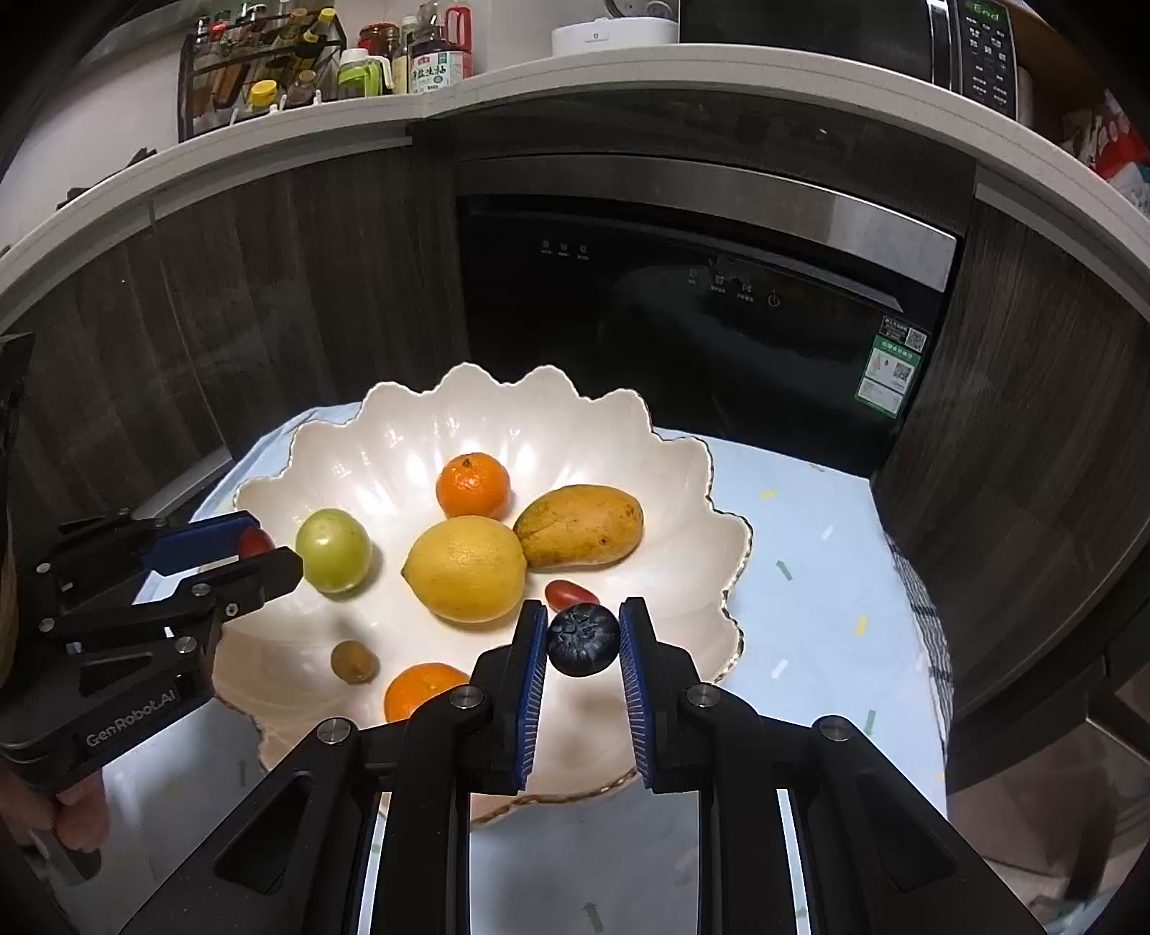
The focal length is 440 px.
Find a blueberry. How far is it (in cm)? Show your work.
Location: (582, 639)
Edge pixels: (583, 603), (583, 677)
Apparent size = 677 - 603 = 74 px
Real size ≈ 2.0 cm
Depth = focal length × real size / apparent size = 440 × 2.0 / 74 = 11.9 cm
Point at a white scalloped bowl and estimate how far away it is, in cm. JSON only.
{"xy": [345, 447], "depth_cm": 27.0}
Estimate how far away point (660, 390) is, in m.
0.488
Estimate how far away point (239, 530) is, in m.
0.148
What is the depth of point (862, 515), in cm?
28.5
